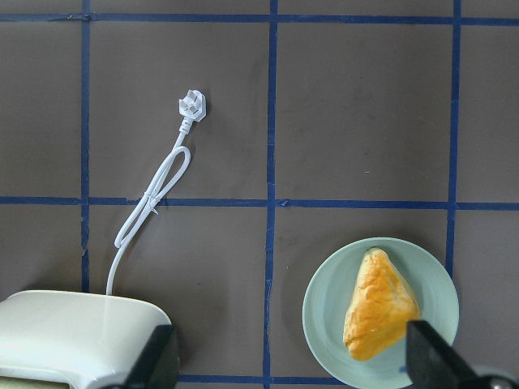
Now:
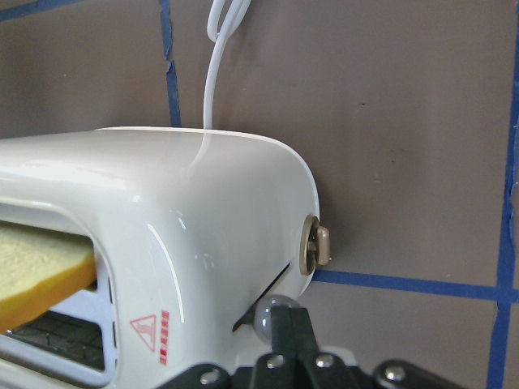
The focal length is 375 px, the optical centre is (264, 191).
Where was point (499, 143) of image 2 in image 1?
[261, 306]
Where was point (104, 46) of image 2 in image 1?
[36, 234]
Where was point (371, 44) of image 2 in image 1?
[203, 256]
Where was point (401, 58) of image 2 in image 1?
[217, 264]
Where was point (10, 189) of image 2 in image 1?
[24, 363]
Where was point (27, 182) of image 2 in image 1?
[35, 359]
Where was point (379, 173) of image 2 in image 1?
[207, 319]
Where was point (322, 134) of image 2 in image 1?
[177, 298]
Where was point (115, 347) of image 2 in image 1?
out of view
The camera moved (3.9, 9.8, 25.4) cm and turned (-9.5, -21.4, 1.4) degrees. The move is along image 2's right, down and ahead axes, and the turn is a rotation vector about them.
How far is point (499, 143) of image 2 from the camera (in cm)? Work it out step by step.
Match in image 1: (261, 306)
Lens distortion: small
Corrected for the turn = (261, 306) rotated by (9.5, 21.4, -1.4) degrees = (407, 244)
Shift in y = 244 - 143 = 101 px
Pixels from centre = 244 - 191 = 53 px
Depth = (focal length · move down - pixels from centre · move ahead) / shift = (375 · 9.8 - 53 · 25.4) / 101 = (3675 - 1346.2) / 101 = 2328.8 / 101 = 23.1 cm
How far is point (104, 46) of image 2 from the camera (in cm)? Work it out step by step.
Match in image 1: (36, 234)
Lens distortion: small
Corrected for the turn = (36, 234) rotated by (9.5, 21.4, -1.4) degrees = (200, 173)
Shift in y = 173 - 46 = 127 px
Pixels from centre = 173 - 191 = -18 px
Depth = (focal length · move down - pixels from centre · move ahead) / shift = (375 · 9.8 - (-18) · 25.4) / 127 = (3675 - (-457.2)) / 127 = 4132.2 / 127 = 32.5 cm
